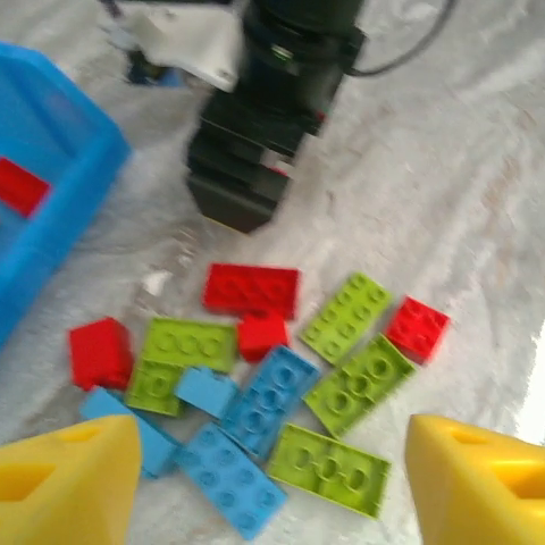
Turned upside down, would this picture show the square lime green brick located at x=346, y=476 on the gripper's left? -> Yes.
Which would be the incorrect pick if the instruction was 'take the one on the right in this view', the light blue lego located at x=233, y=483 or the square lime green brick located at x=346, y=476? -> The light blue lego.
